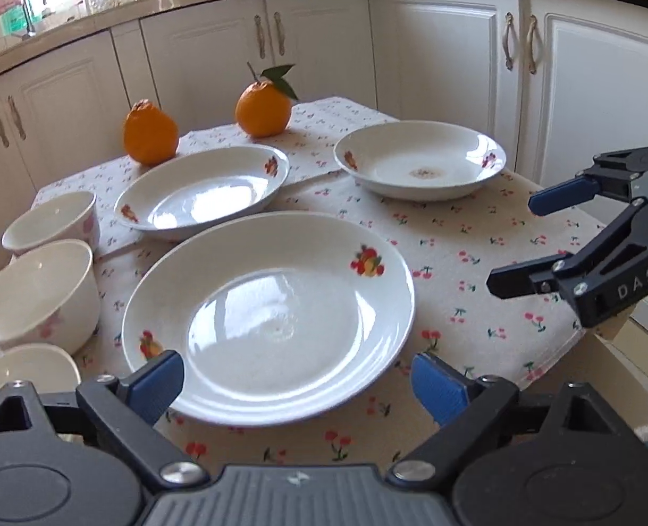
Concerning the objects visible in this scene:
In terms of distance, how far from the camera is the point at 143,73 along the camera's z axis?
96.0cm

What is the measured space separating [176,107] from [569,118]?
1063 mm

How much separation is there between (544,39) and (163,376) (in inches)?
37.55

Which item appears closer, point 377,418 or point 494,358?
point 377,418

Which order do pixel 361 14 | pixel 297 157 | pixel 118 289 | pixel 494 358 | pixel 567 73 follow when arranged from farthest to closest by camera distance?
1. pixel 361 14
2. pixel 567 73
3. pixel 297 157
4. pixel 118 289
5. pixel 494 358

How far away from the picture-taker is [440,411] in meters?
0.115

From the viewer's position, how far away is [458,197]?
34.8cm

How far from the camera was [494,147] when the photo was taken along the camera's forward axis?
39.1 centimetres

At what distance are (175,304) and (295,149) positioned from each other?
1.020 feet

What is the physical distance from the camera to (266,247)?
0.298 m

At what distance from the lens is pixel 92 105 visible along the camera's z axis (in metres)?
0.934

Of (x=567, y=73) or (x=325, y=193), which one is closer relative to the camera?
(x=325, y=193)

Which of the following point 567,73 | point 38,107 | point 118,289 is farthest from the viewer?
point 38,107

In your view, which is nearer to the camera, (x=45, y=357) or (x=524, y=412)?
(x=524, y=412)

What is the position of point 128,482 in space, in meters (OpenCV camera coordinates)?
(-0.032, 0.037, 0.053)

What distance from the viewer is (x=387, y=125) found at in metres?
0.456

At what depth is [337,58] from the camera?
48.07 inches

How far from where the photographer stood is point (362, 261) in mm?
274

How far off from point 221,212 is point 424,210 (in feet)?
0.633

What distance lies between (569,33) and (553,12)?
6.0 cm

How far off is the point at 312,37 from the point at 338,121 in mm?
765

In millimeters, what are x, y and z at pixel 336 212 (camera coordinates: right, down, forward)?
(11, -47, 366)

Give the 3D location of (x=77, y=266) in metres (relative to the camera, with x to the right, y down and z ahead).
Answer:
(-0.191, 0.003, 0.265)
